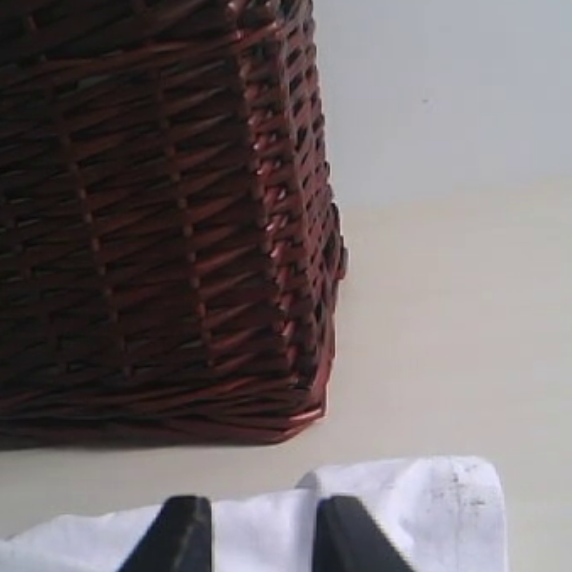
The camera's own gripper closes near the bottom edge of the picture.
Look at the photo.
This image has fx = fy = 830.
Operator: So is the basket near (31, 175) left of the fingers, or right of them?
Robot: left
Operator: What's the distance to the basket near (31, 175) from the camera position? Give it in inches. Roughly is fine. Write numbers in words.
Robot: fourteen inches
